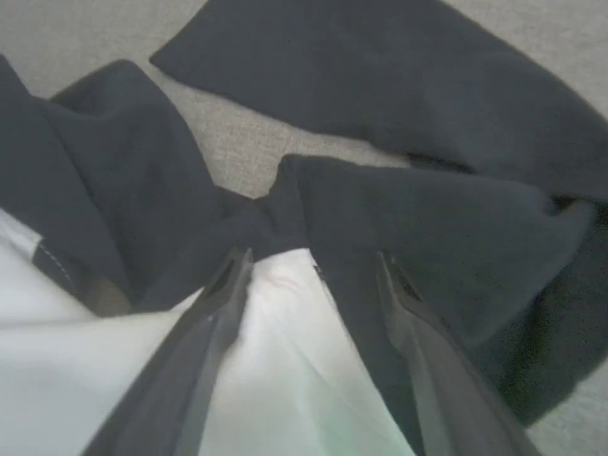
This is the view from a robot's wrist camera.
**Question:** Tell me if the spot at x=410, y=52 is beyond 13 inches from the camera. (Y/N)
**Answer:** N

**Question:** For this image, determine the depth of the spot at x=502, y=66.
**Answer:** about 4.8 inches

**Question:** Report the depth value at the spot at x=394, y=37.
**Answer:** about 5.4 inches

**Question:** how far the spot at x=394, y=37 from the spot at x=175, y=20
**Answer:** about 4.4 inches

**Question:** Measure how far the spot at x=410, y=52 and the spot at x=564, y=31 are from each other.
**Answer:** about 2.4 inches

**Question:** Along the viewing direction, how far away is the spot at x=49, y=35?
**Answer:** about 6.8 inches

